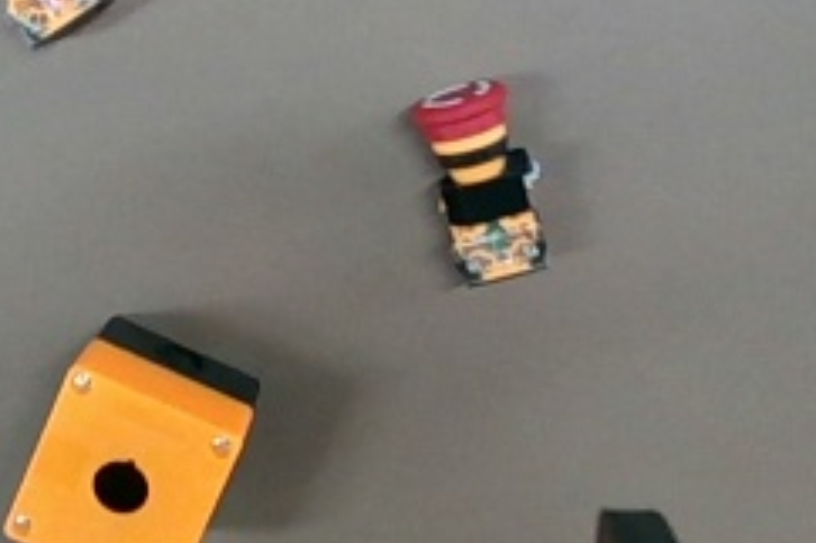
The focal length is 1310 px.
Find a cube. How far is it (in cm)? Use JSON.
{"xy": [133, 456], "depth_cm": 49.7}
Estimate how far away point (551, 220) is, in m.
0.53
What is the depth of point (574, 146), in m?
0.53
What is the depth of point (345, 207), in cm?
54.0
